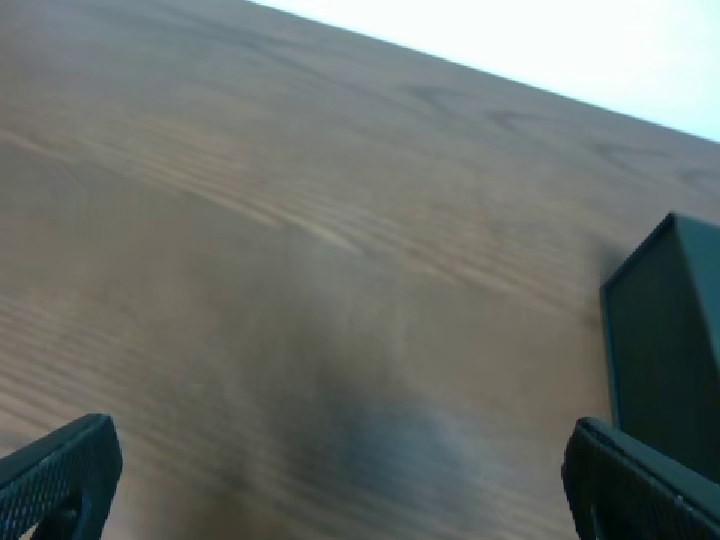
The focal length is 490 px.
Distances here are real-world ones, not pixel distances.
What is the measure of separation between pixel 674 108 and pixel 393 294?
47.7 cm

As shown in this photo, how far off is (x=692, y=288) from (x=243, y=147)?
322 mm

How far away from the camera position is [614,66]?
56.7 cm

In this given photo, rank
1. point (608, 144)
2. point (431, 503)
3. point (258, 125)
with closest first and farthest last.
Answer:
point (431, 503) < point (258, 125) < point (608, 144)

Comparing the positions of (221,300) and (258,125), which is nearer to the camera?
(221,300)

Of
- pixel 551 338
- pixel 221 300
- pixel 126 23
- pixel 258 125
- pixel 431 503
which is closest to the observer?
pixel 431 503

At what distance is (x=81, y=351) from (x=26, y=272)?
0.069 metres

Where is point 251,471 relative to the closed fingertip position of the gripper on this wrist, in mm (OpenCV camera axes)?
(-48, 65, 141)

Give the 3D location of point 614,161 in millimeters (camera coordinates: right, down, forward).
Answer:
(258, -111, 506)

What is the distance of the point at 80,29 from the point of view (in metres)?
0.464

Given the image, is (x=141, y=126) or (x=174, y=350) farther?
(x=141, y=126)

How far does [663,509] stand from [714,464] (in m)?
0.191

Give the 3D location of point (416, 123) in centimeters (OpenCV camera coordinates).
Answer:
(5.4, -14.1, 47.4)

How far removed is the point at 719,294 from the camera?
26.7 centimetres

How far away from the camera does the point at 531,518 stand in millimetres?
251

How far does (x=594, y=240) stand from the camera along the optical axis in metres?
0.413

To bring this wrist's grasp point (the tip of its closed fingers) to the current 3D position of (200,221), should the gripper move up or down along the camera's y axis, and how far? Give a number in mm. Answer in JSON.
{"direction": "up", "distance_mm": 68}

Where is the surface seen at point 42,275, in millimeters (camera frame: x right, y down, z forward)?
(-189, 3, 280)

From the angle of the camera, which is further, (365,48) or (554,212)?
(365,48)

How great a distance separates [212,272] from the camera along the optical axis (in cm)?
30.8

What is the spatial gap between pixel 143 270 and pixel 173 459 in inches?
4.79

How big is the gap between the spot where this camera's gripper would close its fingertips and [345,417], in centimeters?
17.6

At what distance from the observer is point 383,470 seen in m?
0.251

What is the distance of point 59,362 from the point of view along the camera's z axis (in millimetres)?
249

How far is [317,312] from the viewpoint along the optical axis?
1.000ft

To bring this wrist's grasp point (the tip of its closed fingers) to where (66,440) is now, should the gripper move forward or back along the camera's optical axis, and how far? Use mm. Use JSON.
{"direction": "back", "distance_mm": 18}

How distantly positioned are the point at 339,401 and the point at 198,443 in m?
0.077
